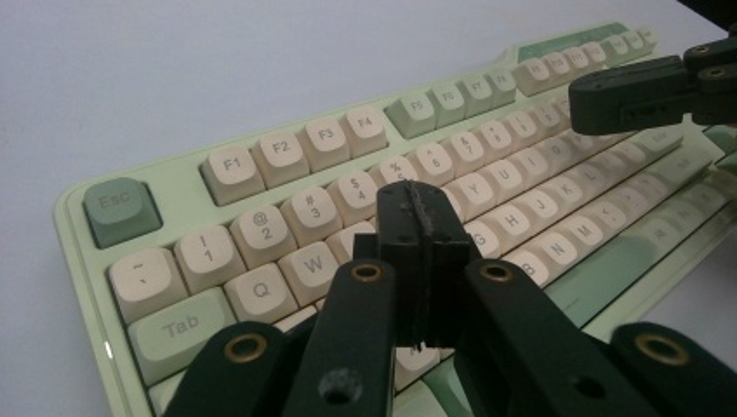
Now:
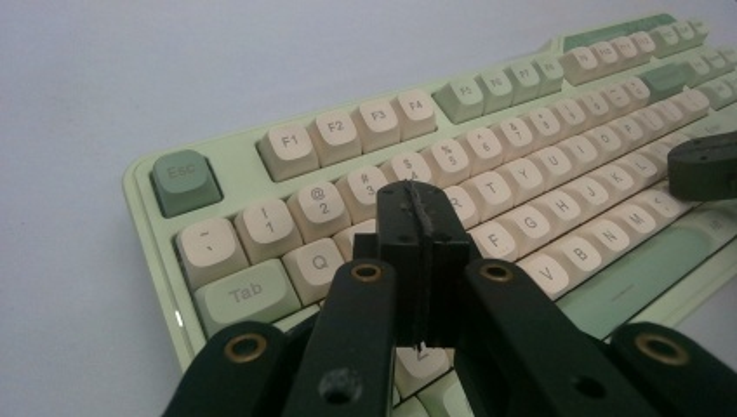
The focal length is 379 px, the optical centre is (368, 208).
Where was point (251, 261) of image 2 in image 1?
[190, 291]
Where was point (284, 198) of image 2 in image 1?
[225, 224]
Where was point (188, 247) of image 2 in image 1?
[120, 281]
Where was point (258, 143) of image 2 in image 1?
[200, 166]
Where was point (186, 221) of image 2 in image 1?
[121, 252]
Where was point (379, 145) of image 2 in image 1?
[328, 164]
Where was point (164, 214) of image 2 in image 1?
[98, 245]
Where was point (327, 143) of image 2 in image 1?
[271, 165]
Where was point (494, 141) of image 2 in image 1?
[444, 157]
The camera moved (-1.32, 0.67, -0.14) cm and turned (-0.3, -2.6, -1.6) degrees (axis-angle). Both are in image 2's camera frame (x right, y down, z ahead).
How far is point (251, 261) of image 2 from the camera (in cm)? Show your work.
In image 1: (190, 291)
Lens distortion: small
With the camera's turn undone = (190, 291) rotated by (0.3, 2.6, 1.6) degrees = (209, 283)
Shift in x = 209 - 251 = -42 px
Pixels from centre = 209 - 368 = -159 px
Depth = (focal length * move right - pixels from centre * move ahead) / shift = (379 * (-1.32) - (-159) * (-0.14)) / (-42) = (-500.28 - 22.26) / (-42) = -522.54 / (-42) = 12.4 cm
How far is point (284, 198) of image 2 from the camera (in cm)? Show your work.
In image 1: (225, 224)
Lens distortion: small
With the camera's turn undone = (225, 224) rotated by (0.3, 2.6, 1.6) degrees = (244, 218)
Shift in x = 244 - 284 = -40 px
Pixels from centre = 244 - 368 = -124 px
Depth = (focal length * move right - pixels from centre * move ahead) / shift = (379 * (-1.32) - (-124) * (-0.14)) / (-40) = (-500.28 - 17.36) / (-40) = -517.64 / (-40) = 12.9 cm
